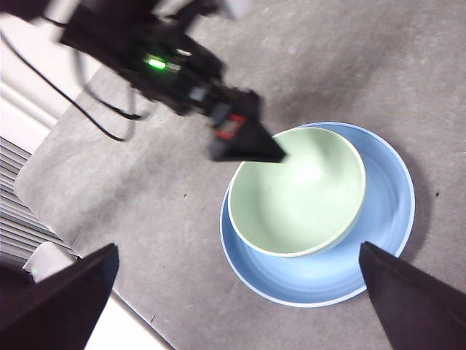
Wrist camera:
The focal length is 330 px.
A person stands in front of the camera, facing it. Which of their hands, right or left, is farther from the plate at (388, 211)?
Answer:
Right
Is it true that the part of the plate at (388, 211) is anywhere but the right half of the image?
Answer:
No
